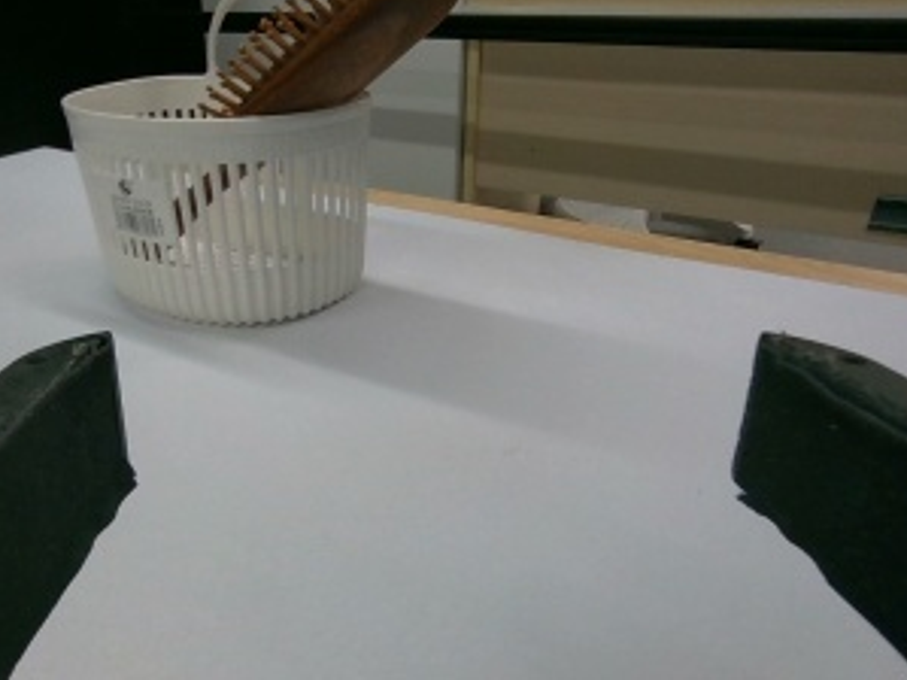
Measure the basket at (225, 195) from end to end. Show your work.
Physical size ~ 13.6 cm
Edges: (89, 200), (365, 200)
Size in the image = 365 - 89 = 276 px
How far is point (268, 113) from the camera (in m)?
0.280
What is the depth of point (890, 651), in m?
0.164
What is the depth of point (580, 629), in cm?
17.1
